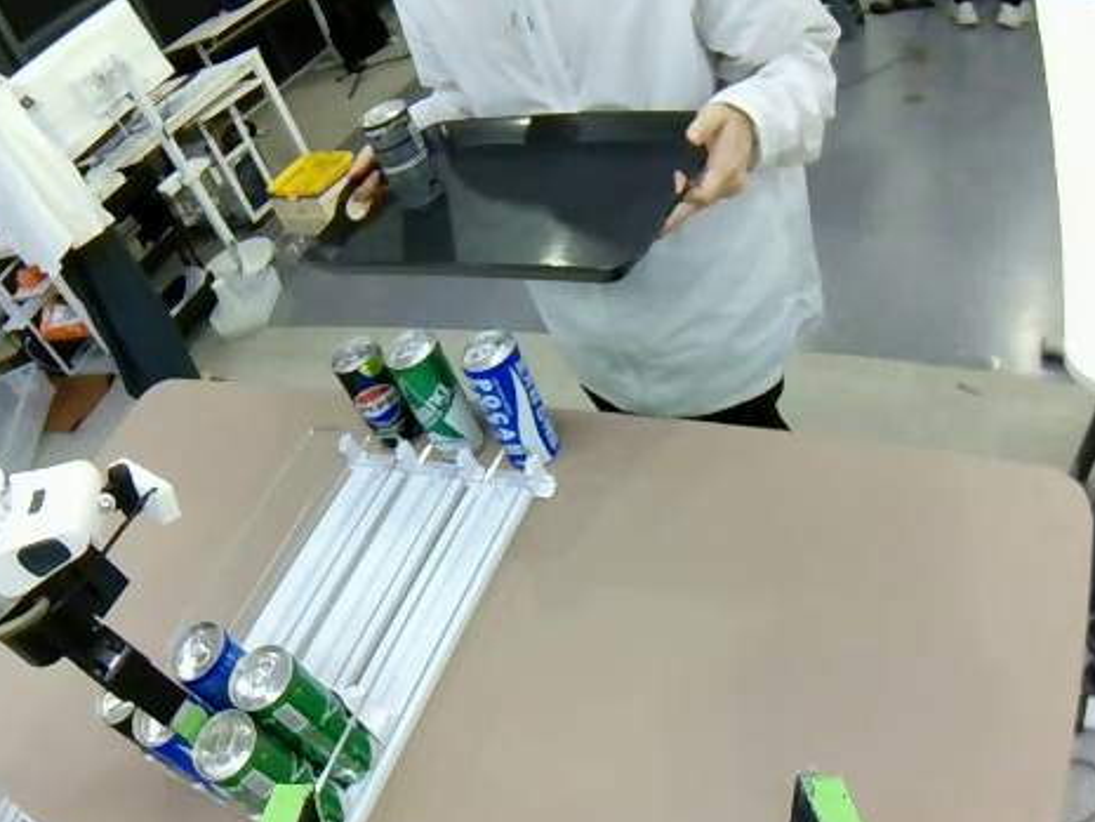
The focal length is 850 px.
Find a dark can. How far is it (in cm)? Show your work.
Pixel: (359, 366)
Edges: (348, 342), (395, 439)
Span in the image = sqrt((395 - 348)**2 + (439 - 342)**2) = 108 px
Actual span ~ 10.8 cm
Distance = focal length * actual span / span in the image = 850 * 10.8 / 108 = 85.0 cm
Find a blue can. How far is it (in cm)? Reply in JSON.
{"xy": [203, 660], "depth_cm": 56.8}
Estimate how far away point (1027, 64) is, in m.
2.825
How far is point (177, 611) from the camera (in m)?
0.819
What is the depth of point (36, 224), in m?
1.854
